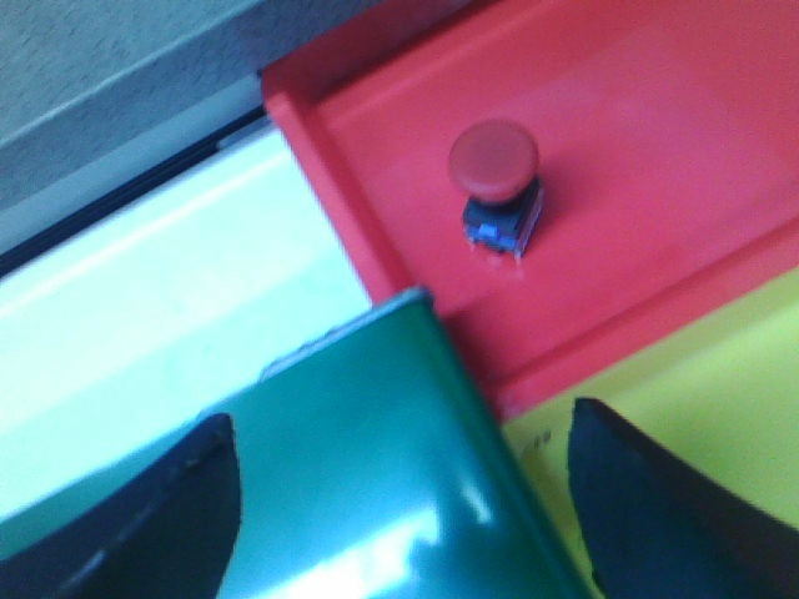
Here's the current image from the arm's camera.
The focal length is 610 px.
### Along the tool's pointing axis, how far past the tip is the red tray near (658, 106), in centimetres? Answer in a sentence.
Counting only the direction the gripper points, the red tray is ahead of the jaw tips by 24.9 cm.

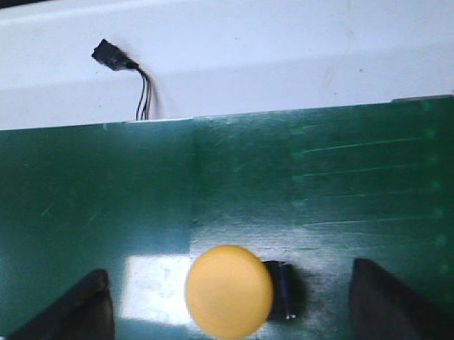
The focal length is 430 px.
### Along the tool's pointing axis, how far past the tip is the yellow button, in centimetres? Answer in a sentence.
Counting only the direction the gripper points, the yellow button is ahead of the jaw tips by 5.7 cm.

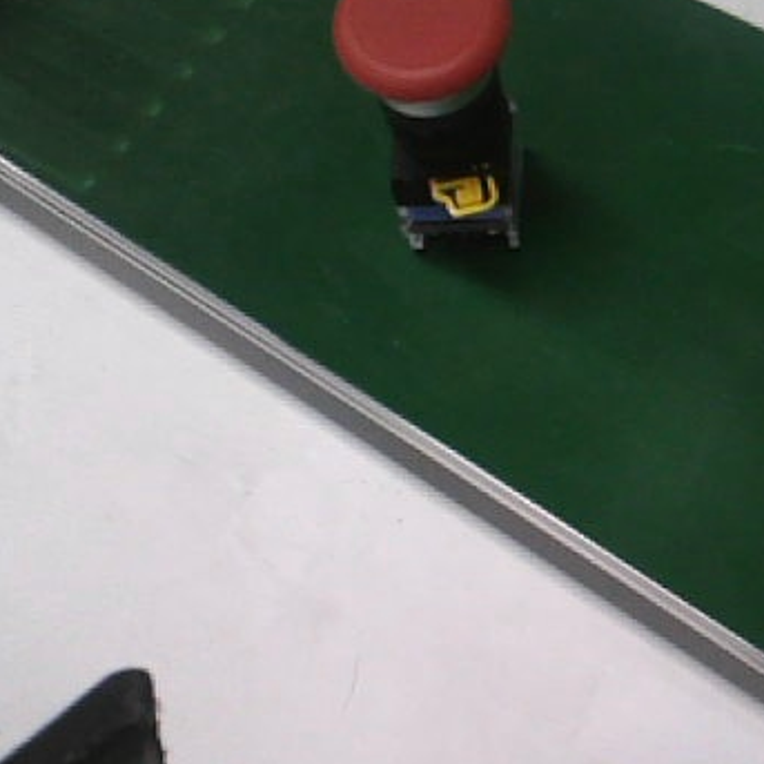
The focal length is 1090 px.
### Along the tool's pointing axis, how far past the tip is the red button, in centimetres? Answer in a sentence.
Counting only the direction the gripper points, the red button is ahead of the jaw tips by 13.3 cm.

